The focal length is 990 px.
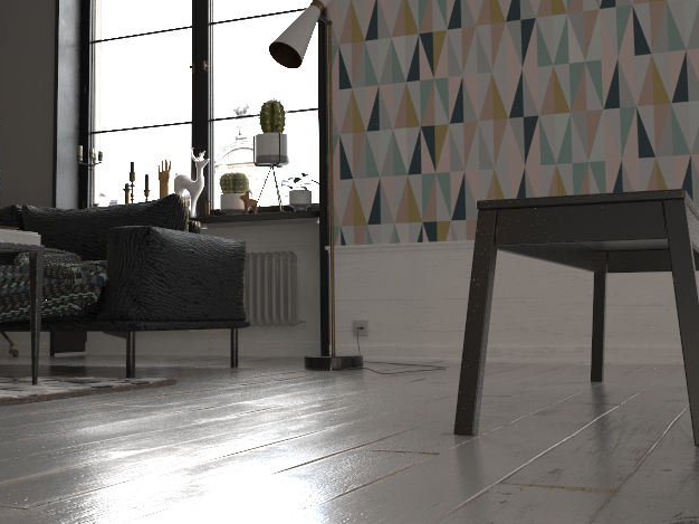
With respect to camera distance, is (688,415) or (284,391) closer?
(688,415)

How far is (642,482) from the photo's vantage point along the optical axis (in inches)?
54.7

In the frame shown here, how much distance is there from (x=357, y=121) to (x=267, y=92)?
3588 cm

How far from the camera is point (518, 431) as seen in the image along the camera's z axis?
199cm

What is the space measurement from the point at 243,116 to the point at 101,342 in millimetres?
1682

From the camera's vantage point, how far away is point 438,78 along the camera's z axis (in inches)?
199

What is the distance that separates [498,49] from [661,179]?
1.02 m

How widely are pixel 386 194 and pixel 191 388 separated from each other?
220 cm

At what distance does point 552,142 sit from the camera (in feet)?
15.8

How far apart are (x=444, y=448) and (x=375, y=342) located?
133 inches

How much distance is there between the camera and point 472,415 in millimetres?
1913

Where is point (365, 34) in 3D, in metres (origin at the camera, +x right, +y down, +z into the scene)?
(0.09, -1.21, 5.22)

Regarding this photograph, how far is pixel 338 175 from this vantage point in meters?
5.24

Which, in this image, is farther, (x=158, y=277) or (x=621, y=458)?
(x=158, y=277)

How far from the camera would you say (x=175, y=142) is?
42.0 m

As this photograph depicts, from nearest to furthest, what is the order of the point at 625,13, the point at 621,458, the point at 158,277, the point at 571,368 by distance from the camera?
the point at 621,458 < the point at 158,277 < the point at 571,368 < the point at 625,13

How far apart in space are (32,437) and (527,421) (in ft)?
3.38

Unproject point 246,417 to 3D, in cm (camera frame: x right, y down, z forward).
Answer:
(-24, 36, 228)

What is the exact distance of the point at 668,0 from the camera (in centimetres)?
465

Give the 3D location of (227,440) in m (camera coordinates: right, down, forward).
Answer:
(-0.23, 0.33, 1.83)

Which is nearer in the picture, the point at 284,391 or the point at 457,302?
the point at 284,391

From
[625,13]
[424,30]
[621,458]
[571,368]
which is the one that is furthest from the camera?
[424,30]

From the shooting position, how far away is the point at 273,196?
40070mm
